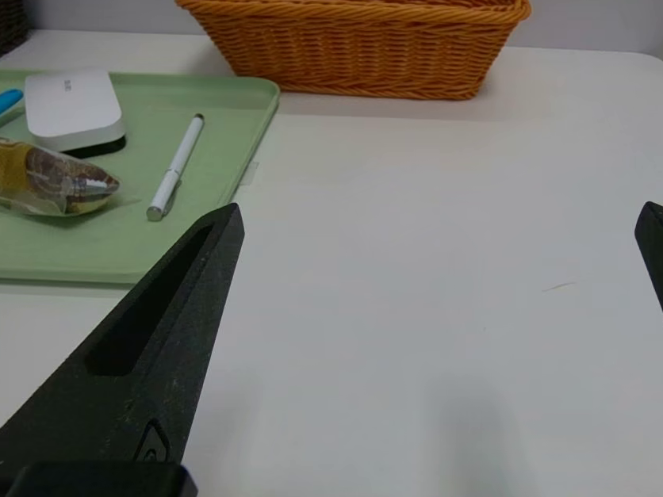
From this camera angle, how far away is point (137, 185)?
36.3cm

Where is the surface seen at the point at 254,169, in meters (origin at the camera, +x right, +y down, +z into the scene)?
(-0.053, -0.057, 0.378)

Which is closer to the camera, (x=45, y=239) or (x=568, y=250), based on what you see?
(x=568, y=250)

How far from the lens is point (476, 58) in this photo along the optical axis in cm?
41.7

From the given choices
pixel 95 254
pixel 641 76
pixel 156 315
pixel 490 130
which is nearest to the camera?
pixel 156 315

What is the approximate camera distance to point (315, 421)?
0.219 m

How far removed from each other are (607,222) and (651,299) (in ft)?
0.228

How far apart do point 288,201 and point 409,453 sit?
190mm

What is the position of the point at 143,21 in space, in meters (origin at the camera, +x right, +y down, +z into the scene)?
(-0.218, -0.268, 0.631)

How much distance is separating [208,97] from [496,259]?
12.17 inches

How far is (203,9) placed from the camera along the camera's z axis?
41.1cm

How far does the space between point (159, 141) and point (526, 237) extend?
282 millimetres

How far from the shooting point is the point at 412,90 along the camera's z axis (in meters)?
0.456

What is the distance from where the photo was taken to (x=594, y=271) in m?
0.279

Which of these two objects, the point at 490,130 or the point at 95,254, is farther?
the point at 490,130

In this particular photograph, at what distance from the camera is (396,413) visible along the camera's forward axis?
0.720 ft

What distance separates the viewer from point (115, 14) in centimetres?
63.1

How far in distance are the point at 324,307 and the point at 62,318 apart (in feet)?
0.429

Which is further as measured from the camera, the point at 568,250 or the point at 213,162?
the point at 213,162

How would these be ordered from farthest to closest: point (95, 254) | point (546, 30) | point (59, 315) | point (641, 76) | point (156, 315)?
point (546, 30) > point (641, 76) > point (95, 254) > point (59, 315) > point (156, 315)

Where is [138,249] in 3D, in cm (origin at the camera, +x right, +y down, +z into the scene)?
(-11.0, 0.0, 31.2)

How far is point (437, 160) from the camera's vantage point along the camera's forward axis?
0.379m

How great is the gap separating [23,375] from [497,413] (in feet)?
0.695
